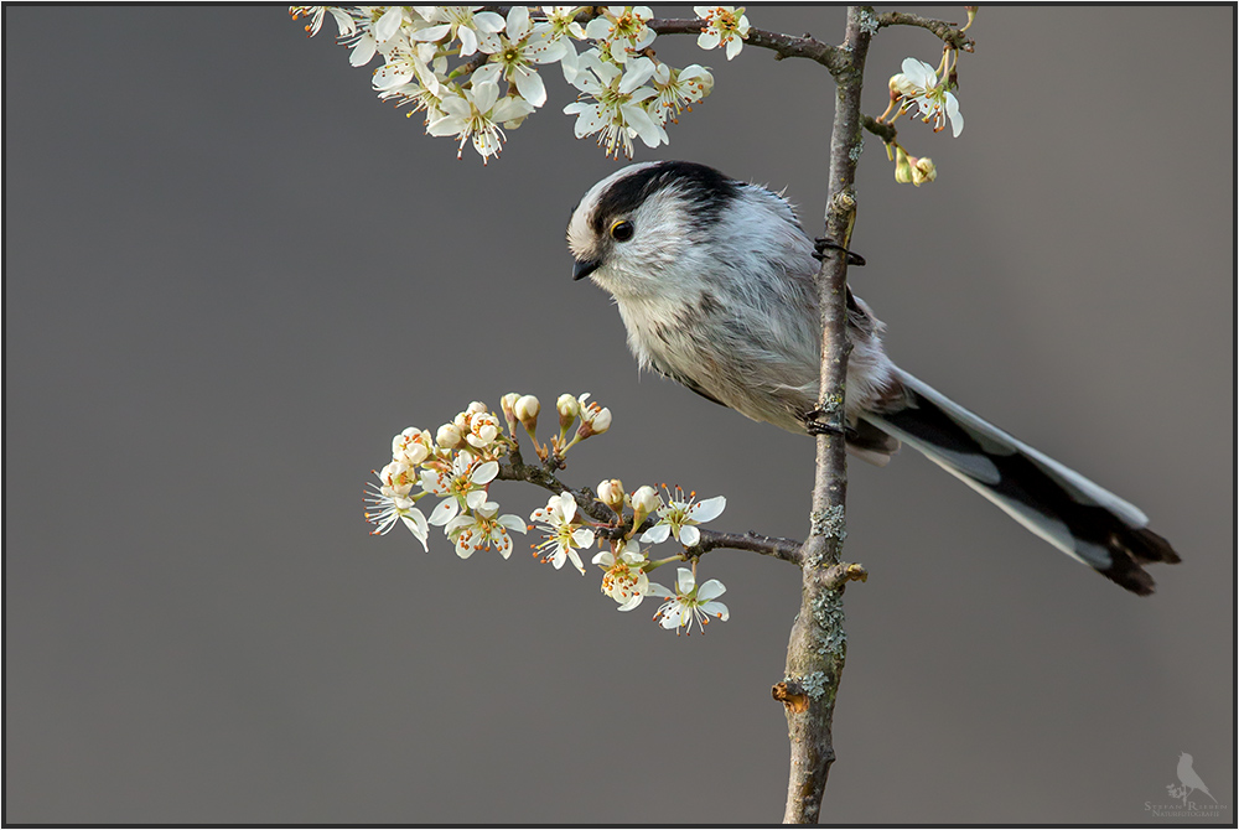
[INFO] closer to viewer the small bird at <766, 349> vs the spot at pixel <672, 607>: The spot at pixel <672, 607>.
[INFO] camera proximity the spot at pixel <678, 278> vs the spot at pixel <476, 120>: The spot at pixel <476, 120>.
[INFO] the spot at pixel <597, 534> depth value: 0.19 metres.
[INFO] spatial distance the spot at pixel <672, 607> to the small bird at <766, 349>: 0.09 metres.
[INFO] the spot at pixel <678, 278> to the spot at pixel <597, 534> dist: 0.09 metres.
